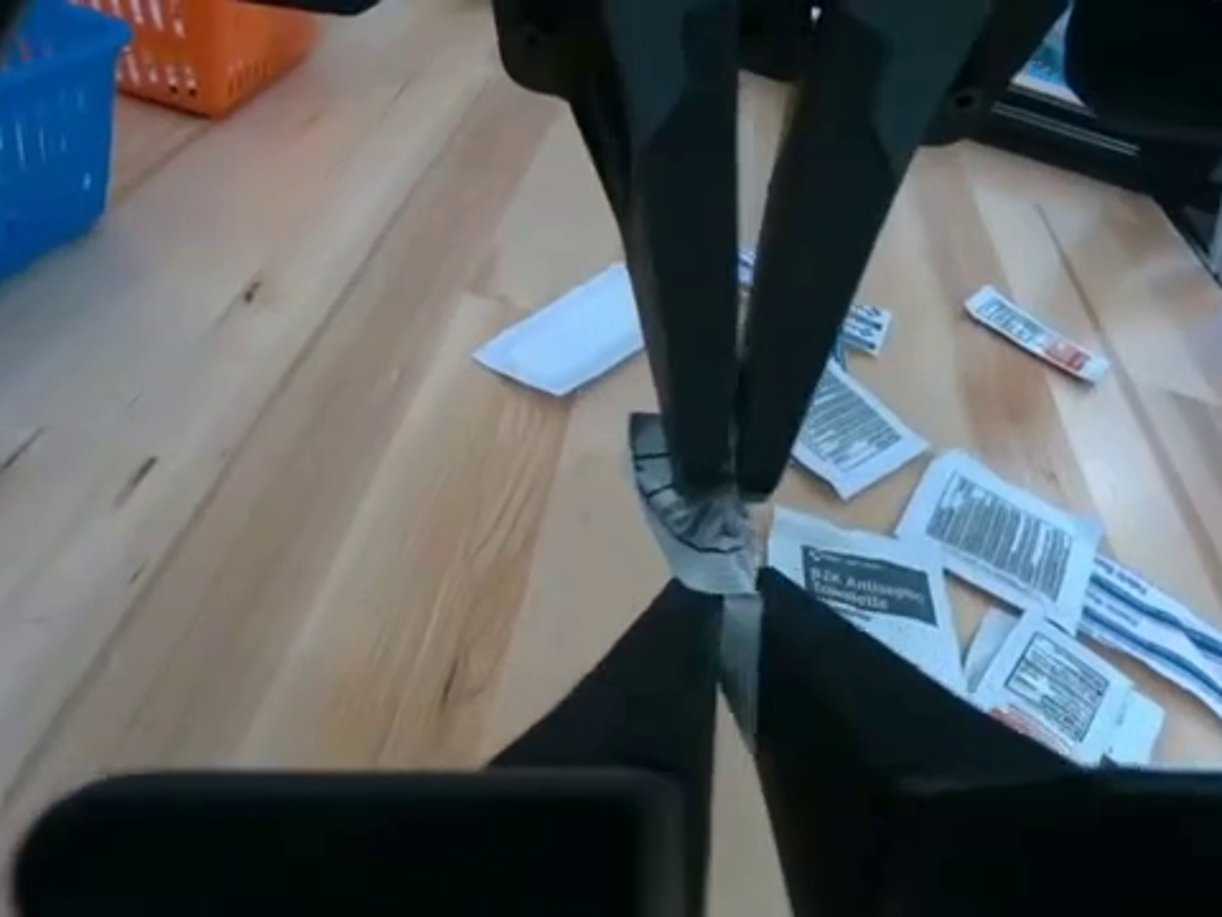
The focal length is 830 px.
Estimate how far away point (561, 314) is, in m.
0.283
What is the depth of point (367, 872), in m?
0.036
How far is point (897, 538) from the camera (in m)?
0.245
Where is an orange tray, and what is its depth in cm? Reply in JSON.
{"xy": [212, 49], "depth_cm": 29.3}
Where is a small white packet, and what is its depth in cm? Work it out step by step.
Location: (994, 309)
Edges: (971, 295), (1098, 375)
Size in pixels = √((1098 - 971)² + (375 - 295)²) = 150 px
Real size ≈ 6.3 cm
Distance = focal length · real size / size in pixels = 830 · 6.3 / 150 = 34.9 cm
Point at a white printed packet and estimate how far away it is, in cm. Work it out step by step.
Location: (1022, 548)
Edges: (917, 491), (1086, 581)
Size in pixels = √((1086 - 917)² + (581 - 491)²) = 191 px
Real size ≈ 5.7 cm
Distance = focal length · real size / size in pixels = 830 · 5.7 / 191 = 24.8 cm
